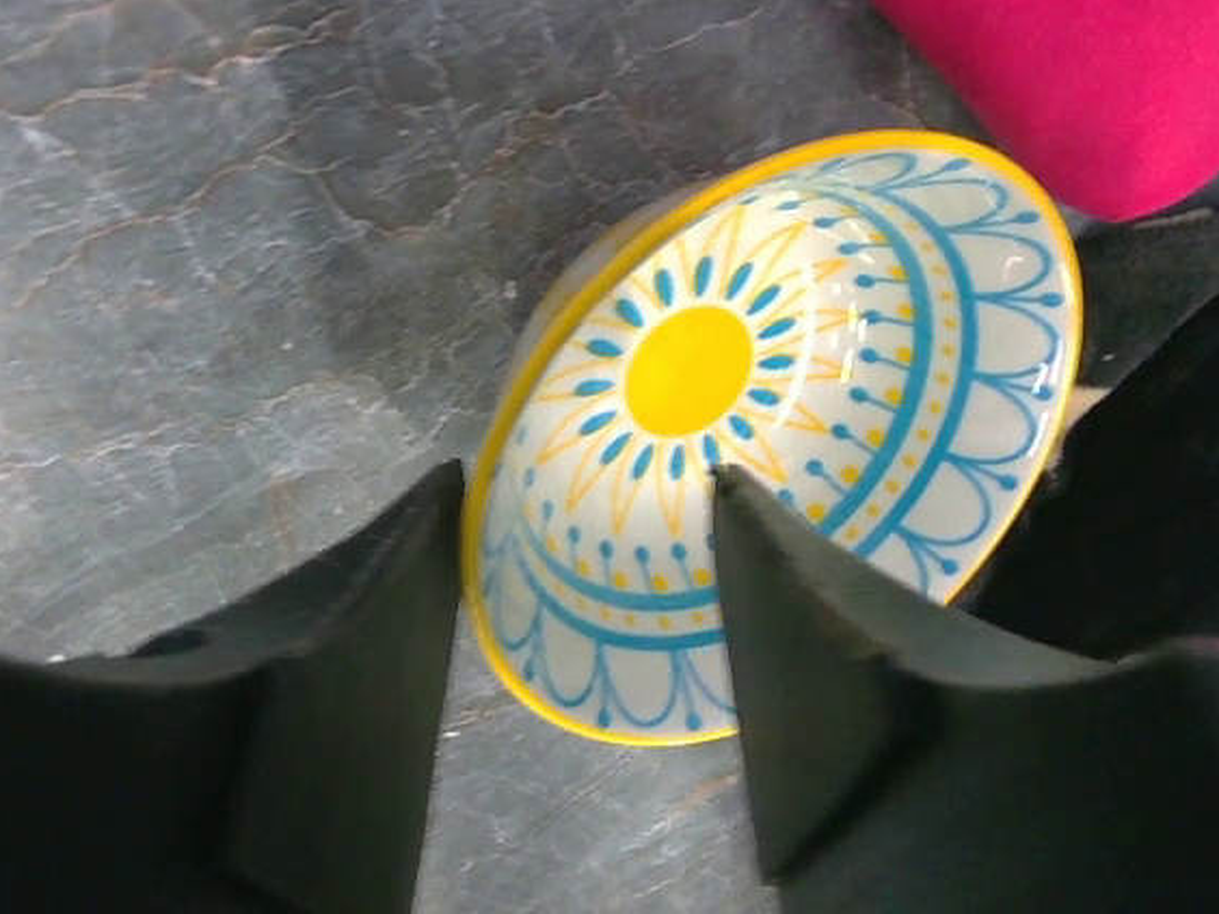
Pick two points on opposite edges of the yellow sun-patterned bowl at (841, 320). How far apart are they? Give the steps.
Real size: about 11.7 cm
Edge pixels: (469, 603), (1069, 238)
Apparent size = sqrt((1069 - 469)^2 + (603 - 238)^2) = 702 px
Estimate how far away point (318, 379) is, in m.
0.160
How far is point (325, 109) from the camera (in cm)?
13.8
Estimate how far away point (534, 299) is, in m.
0.170
